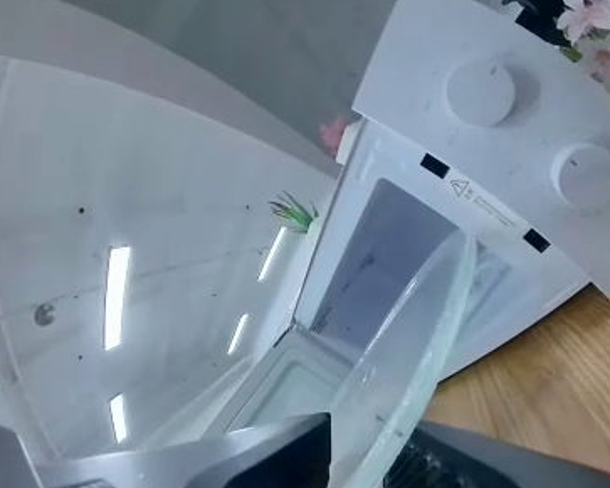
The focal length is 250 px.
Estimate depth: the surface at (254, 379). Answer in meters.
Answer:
0.336 meters.
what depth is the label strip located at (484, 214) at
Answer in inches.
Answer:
6.7 inches.
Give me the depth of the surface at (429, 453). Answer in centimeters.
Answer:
5.6 centimeters.
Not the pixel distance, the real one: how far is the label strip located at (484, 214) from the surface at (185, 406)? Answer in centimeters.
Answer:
623.7 centimeters.
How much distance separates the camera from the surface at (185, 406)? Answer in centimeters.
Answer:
465.0 centimeters.
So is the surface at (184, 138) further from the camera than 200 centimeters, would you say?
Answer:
Yes.
